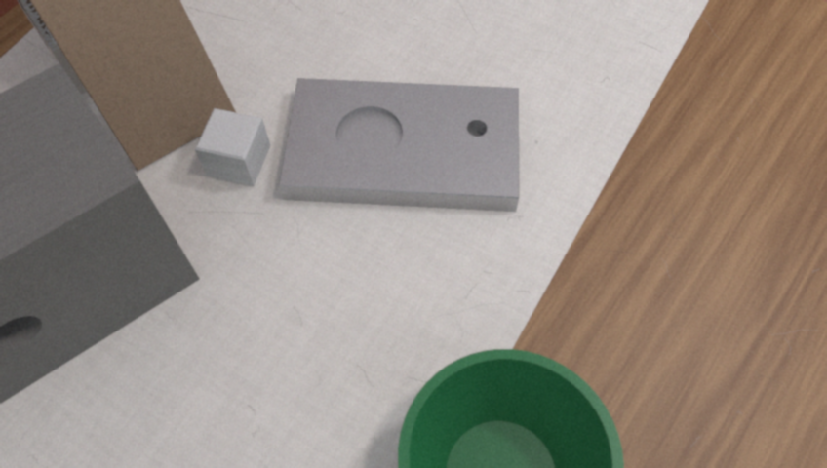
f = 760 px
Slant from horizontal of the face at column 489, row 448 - 0 degrees
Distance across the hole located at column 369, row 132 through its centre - 36 millimeters
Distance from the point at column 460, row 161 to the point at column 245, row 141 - 112 millimeters
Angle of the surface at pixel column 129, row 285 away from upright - 0 degrees
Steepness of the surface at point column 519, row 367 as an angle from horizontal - 75 degrees
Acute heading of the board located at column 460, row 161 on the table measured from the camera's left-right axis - 4 degrees
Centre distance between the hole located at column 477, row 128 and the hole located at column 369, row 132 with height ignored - 58 millimeters
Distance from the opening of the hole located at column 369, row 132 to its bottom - 4 millimeters
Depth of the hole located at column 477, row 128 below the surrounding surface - 10 millimeters
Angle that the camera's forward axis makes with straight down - 28 degrees
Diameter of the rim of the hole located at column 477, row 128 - 11 millimeters
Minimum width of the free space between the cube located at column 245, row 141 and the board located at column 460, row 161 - 12 millimeters
